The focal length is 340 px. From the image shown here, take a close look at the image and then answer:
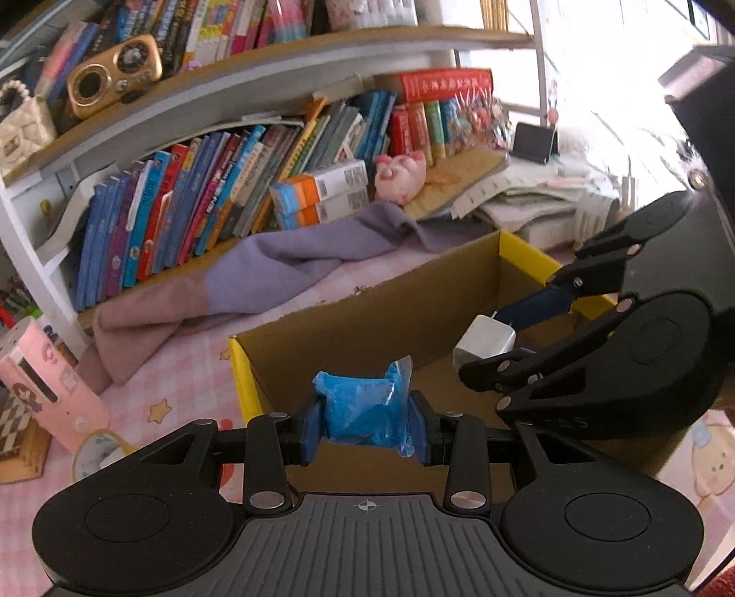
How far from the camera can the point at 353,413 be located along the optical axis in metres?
0.133

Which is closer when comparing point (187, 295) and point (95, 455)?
point (95, 455)

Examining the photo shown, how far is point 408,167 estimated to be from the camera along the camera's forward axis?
0.493m

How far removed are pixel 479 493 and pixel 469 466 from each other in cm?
1.0

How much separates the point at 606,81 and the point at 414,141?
1.028 meters

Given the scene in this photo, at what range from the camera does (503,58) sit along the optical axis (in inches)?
22.20

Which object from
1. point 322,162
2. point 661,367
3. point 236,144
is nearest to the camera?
point 661,367

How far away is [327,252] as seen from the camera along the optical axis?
1.577 feet

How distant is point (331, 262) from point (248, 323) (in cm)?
14.5

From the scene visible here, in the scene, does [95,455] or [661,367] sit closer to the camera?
[661,367]

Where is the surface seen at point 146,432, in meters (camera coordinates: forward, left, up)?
(0.311, 0.250, -0.129)

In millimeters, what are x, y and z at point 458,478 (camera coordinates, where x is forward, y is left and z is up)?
(68, -19, -35)

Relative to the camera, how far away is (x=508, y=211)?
417mm

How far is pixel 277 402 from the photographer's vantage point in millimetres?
271

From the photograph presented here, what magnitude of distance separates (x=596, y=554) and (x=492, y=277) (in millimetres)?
285

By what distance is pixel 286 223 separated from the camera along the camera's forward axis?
494 millimetres

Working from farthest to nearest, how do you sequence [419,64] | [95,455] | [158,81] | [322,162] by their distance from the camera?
[419,64] → [322,162] → [158,81] → [95,455]

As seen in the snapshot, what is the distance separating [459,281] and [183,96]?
49.2 centimetres

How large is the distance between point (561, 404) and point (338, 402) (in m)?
0.083

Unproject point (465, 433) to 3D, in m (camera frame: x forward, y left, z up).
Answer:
(0.088, -0.026, -0.032)

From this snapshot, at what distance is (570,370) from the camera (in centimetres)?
10.1

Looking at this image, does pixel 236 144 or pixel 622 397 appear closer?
pixel 622 397

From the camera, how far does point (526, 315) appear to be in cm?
18.8
